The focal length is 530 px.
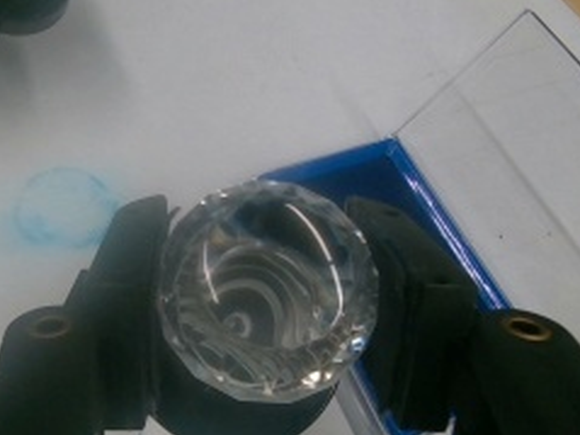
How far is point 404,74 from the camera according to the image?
346mm

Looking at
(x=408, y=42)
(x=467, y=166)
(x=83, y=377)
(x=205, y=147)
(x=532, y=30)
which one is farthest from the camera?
(x=408, y=42)

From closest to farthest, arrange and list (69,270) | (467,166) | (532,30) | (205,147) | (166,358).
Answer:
(166,358), (69,270), (532,30), (205,147), (467,166)

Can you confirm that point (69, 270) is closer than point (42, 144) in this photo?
Yes

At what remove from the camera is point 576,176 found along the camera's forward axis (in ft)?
1.097

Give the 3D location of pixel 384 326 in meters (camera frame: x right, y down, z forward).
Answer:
(0.015, 0.018, 0.088)

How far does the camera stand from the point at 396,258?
8.8 centimetres

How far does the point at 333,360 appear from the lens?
0.083 metres

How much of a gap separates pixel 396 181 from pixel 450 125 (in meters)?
0.074

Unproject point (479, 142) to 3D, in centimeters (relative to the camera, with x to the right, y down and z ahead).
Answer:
(11.0, -4.4, 33.2)

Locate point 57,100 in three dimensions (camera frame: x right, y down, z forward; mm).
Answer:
(-124, -63, 268)

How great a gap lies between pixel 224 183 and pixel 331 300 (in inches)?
7.46

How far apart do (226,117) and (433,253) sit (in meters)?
0.220

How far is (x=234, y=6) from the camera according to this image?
1.108 ft

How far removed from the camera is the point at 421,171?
309mm

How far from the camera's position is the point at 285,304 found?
0.089 m

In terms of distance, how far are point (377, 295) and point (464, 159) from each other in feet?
0.830

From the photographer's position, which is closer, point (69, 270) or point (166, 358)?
point (166, 358)

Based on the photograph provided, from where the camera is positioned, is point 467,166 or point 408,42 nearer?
point 467,166

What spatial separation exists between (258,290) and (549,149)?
29.5 cm

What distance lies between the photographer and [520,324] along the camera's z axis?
0.076 metres

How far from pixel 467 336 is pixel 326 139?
231 mm

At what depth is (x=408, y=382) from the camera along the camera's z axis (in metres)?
0.083
